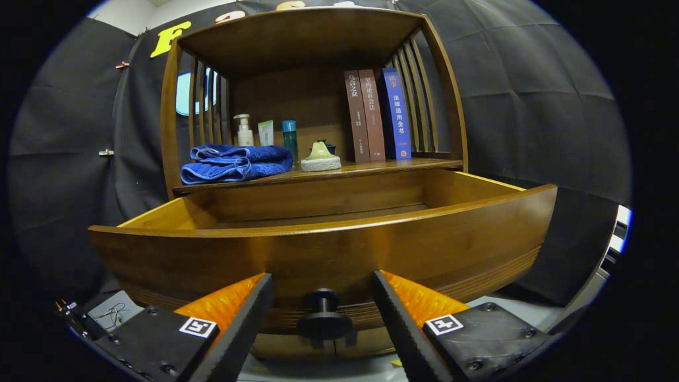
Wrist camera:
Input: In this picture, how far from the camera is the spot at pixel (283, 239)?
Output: Around 12.8 cm
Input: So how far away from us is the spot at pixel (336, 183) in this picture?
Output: Around 44.7 cm
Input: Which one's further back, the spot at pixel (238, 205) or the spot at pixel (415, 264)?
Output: The spot at pixel (238, 205)
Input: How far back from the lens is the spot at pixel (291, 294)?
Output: Around 13.7 cm
